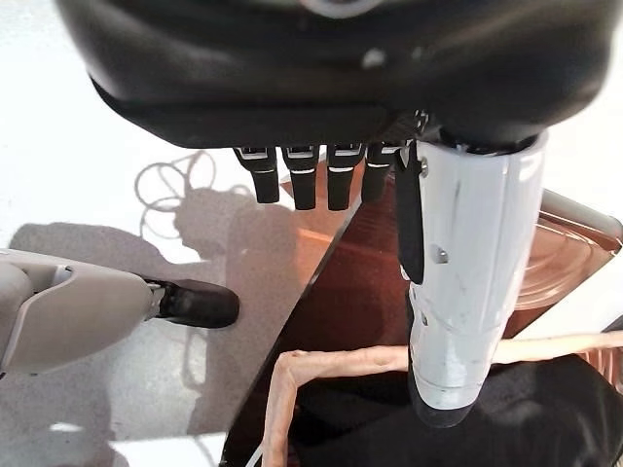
Q: What is the distance between the camera and the point at <20, 151>? Roughly is fine.
A: 44 centimeters.
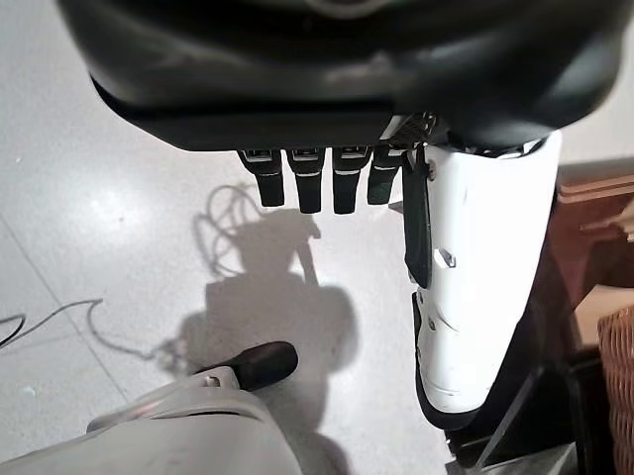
Q: What is the distance between the camera and the point at <598, 188>? Roughly is fine.
A: 27 centimeters.
